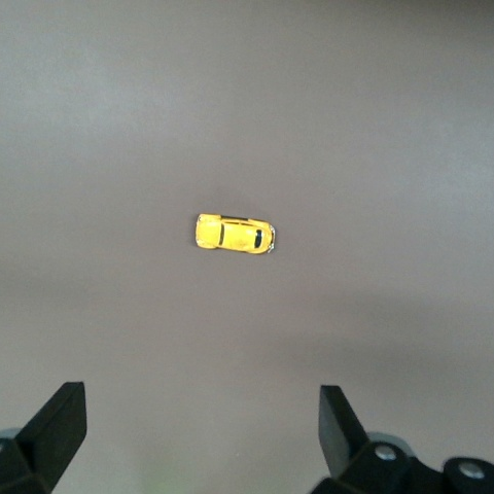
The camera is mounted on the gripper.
the yellow beetle car relative to gripper: right: 3.7 centimetres, up: 3.3 centimetres and forward: 37.9 centimetres
